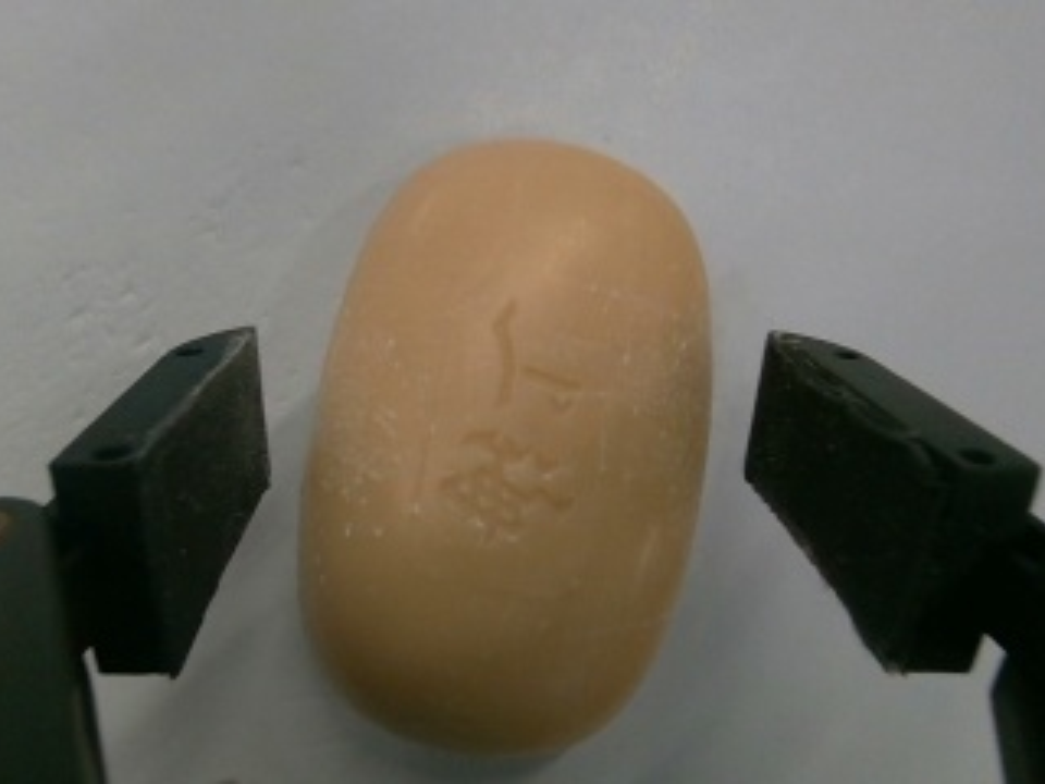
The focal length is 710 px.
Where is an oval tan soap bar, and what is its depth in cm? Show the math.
Pixel: (504, 472)
Edge pixels: (457, 745), (561, 146)
Span in pixels = √((561 − 457)² + (745 − 146)²) = 608 px
Physical span ≈ 8.5 cm
Depth = focal length × physical span / span in pixels = 710 × 8.5 / 608 = 9.9 cm
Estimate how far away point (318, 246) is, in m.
0.13
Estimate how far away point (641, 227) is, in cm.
9.4
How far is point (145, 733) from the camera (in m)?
0.12
